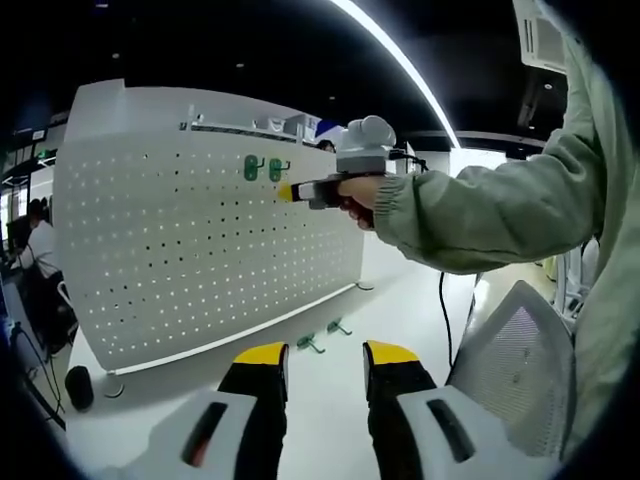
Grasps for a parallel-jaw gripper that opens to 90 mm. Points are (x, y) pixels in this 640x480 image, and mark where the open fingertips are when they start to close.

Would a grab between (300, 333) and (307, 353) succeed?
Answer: Yes

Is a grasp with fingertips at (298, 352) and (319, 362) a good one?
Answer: No

